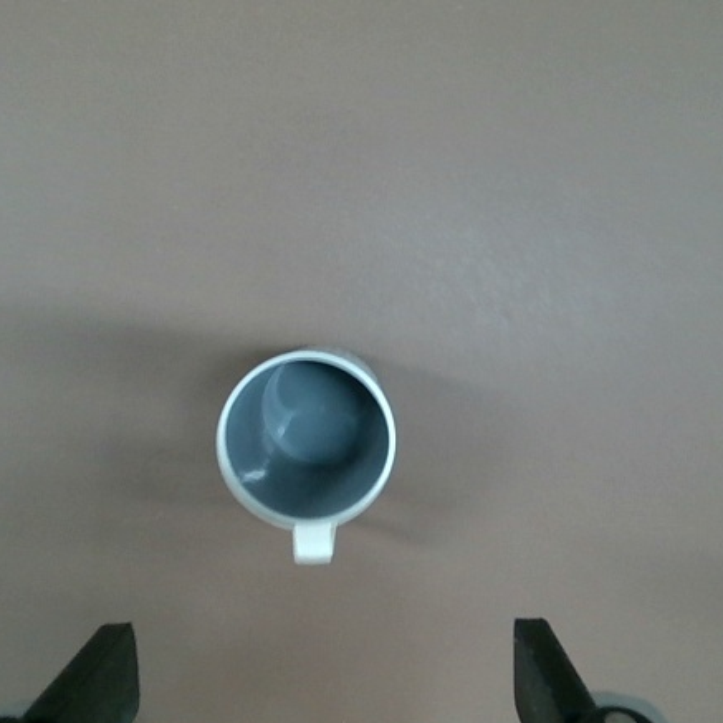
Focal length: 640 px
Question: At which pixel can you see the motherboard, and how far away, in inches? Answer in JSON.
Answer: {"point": null, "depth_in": null}

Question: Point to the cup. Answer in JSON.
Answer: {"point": [308, 440]}

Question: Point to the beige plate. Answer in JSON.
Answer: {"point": null}

